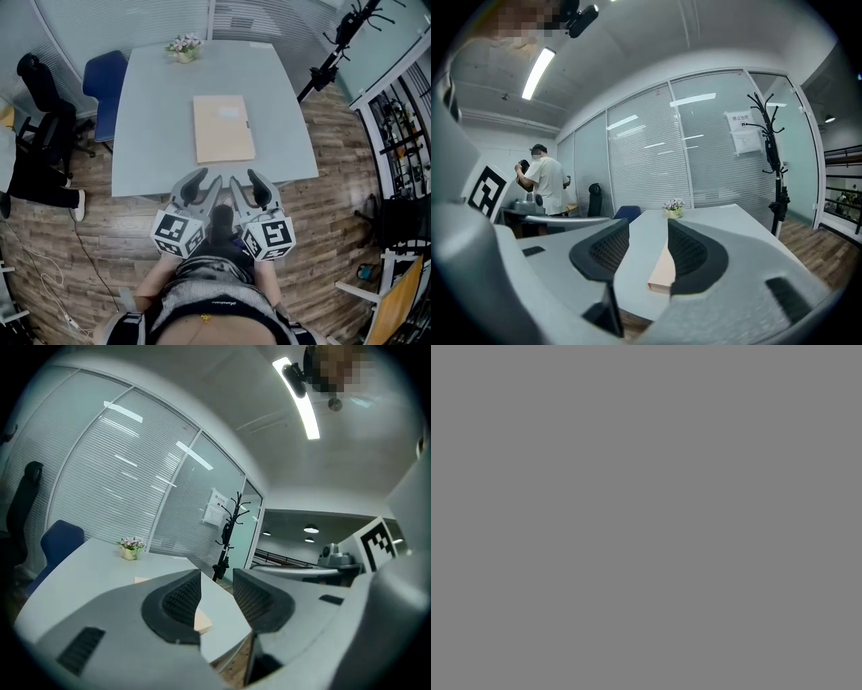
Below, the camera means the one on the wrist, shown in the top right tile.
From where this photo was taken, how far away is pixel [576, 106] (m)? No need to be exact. 2.1 meters.
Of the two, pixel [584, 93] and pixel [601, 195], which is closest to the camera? Pixel [601, 195].
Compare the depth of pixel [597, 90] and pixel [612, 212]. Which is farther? Pixel [597, 90].
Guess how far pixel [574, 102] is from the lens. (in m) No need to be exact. 2.1 meters.
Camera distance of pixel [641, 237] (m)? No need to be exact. 0.6 meters.
